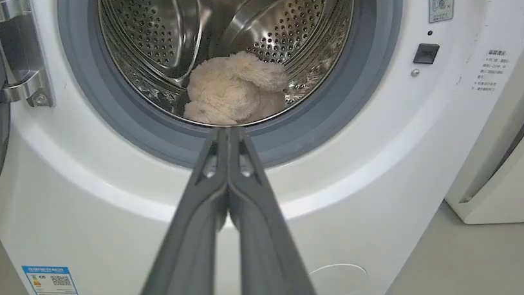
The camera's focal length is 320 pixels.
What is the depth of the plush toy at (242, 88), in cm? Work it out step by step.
True size ≈ 15.4 cm
Endpoints: (187, 88), (285, 88)
Size in the image = 285 - 187 = 98 px
Distance = focal length * true size / size in the image = 320 * 15.4 / 98 = 50.3 cm
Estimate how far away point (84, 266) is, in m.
0.465
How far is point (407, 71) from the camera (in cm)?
35.0
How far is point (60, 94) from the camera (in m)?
0.342
